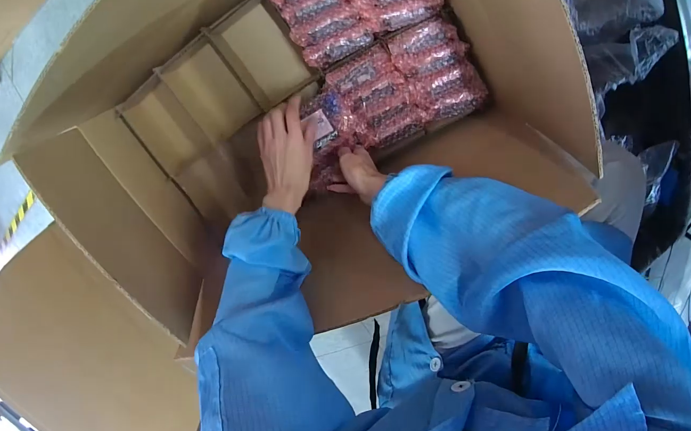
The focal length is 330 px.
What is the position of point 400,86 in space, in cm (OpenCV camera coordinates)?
(9.4, -20.1, 49.1)

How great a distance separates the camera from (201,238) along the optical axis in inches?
22.97

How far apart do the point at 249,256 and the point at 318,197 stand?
0.24m

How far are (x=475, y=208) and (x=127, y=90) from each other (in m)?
0.57

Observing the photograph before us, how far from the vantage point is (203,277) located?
54.9 centimetres

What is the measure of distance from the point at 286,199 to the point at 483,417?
1.124 feet

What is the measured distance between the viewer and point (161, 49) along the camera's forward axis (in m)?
0.41

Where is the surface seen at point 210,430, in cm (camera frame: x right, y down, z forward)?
(-10.3, 18.5, 21.7)

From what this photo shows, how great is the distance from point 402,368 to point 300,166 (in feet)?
1.11

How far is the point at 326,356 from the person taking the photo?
125.9 cm

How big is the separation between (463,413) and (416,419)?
5.7 cm

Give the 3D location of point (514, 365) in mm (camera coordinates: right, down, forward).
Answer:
(235, 198, 366)

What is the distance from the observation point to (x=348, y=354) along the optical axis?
118.9cm

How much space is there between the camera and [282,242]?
0.40 metres

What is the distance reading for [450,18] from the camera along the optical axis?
448mm

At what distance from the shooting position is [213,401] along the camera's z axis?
23.8cm

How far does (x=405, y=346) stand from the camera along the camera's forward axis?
1.573 feet

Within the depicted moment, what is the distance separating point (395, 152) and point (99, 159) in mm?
507
